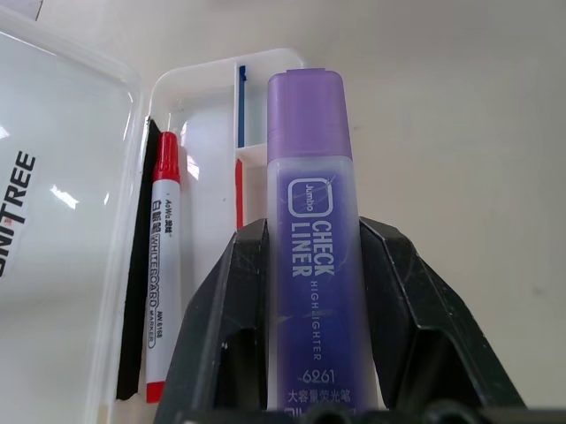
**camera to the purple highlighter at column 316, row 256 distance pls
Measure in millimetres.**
Around 82 millimetres.

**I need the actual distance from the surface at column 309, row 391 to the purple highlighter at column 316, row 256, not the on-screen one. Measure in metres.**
Best guess: 0.029 metres.

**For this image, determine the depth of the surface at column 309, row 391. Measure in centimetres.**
Approximately 7.3 centimetres.

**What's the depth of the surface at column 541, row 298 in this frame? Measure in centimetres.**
About 13.0 centimetres from the camera.

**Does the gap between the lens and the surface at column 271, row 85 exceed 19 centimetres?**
nope

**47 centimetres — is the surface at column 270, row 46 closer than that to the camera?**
yep

